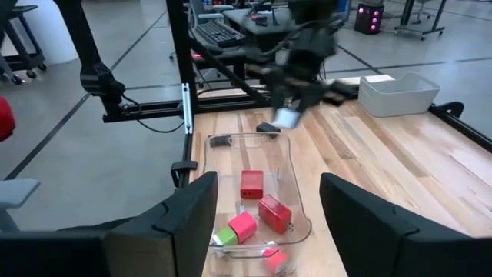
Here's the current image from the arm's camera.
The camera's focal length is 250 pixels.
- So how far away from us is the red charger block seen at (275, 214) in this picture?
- 427 mm
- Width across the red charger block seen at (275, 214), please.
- 61 mm
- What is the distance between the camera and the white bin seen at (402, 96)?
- 712 mm
